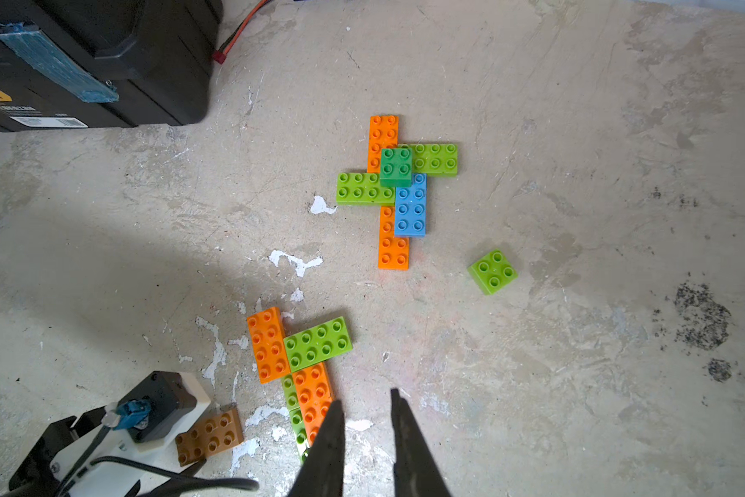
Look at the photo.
### How far from the tips of my gripper is the loose lime square at x=492, y=271?
about 22.0 cm

